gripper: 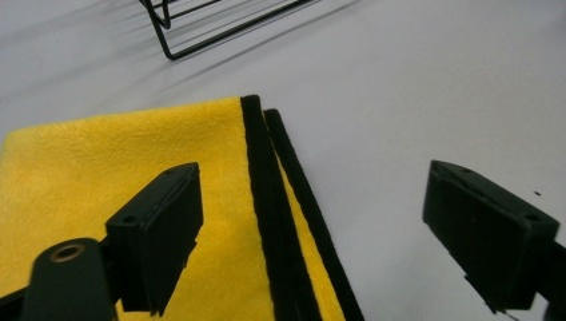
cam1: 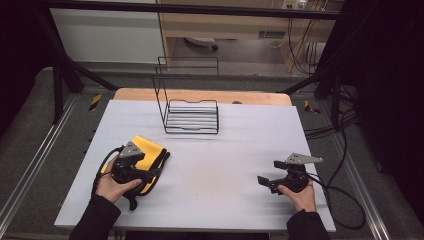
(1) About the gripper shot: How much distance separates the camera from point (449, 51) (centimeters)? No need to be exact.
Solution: Roughly 25 cm
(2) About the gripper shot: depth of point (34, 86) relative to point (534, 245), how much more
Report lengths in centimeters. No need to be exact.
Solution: Roughly 14 cm
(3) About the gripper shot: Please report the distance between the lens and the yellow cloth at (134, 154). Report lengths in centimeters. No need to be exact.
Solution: Roughly 17 cm
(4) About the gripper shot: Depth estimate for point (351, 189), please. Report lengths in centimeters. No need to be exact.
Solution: Roughly 18 cm
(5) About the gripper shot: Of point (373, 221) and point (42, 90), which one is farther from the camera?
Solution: Point (42, 90)
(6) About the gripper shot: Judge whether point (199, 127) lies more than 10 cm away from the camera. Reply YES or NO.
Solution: YES
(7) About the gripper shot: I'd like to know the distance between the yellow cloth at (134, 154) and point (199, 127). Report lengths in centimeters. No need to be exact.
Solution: Roughly 4 cm
